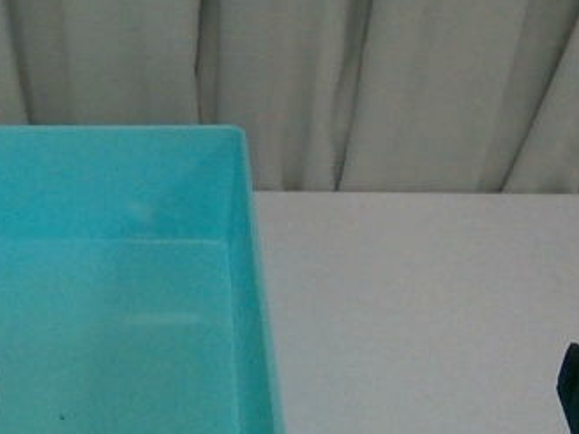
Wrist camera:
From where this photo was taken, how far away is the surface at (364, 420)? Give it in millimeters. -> It's about 429 mm away.
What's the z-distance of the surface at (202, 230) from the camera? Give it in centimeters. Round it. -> Maybe 57 cm.
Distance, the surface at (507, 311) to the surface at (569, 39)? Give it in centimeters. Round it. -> That's roughly 22 cm.
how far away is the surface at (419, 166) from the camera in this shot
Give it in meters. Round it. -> That's 0.63 m.
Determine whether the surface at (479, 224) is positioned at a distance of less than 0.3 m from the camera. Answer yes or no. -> no
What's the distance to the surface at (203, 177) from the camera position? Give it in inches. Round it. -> Looks like 22 in.
